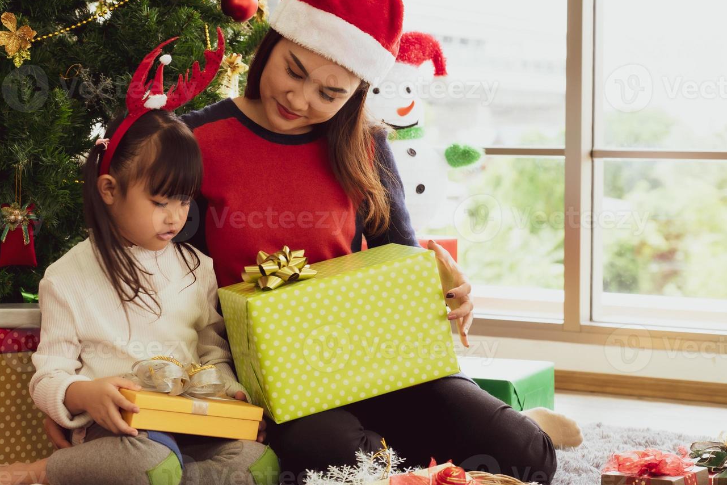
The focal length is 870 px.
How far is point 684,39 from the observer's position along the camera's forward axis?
2.64 m

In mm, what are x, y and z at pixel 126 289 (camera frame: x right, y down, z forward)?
(-415, 82, 1525)

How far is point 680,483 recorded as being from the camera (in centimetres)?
146

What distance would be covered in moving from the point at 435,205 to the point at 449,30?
2.25 ft

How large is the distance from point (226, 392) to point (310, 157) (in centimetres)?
48

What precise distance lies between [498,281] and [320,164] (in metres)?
1.38

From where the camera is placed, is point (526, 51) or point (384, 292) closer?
point (384, 292)

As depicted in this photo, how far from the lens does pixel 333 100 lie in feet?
5.30

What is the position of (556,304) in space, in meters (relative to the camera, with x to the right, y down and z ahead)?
(0.62, 0.20, 2.80)

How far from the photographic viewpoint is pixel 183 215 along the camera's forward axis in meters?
1.53

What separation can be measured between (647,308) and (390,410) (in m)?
1.37

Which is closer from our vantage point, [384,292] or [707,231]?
[384,292]

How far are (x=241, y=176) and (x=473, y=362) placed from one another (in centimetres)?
76

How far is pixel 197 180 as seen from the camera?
153cm

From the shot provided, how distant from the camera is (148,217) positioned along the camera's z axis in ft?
4.89

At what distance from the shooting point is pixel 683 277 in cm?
278

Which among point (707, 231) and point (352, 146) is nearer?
point (352, 146)

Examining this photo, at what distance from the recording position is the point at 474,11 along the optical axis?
2820mm

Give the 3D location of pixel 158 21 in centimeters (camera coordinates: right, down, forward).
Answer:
(-43, -47, 184)

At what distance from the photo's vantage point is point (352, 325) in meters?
1.50

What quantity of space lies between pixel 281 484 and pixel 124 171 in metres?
0.60
